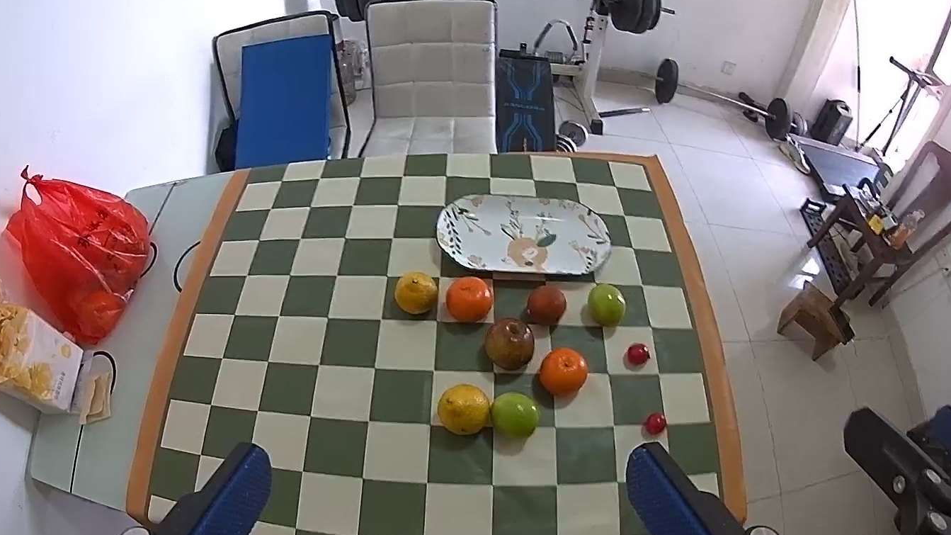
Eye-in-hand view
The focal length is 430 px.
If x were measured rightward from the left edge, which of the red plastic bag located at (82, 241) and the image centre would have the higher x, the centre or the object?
the centre
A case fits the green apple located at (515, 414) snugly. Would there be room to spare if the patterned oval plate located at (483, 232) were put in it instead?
no
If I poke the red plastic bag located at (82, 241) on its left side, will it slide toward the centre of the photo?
yes
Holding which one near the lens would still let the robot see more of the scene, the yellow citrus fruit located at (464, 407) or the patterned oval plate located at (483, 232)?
the yellow citrus fruit
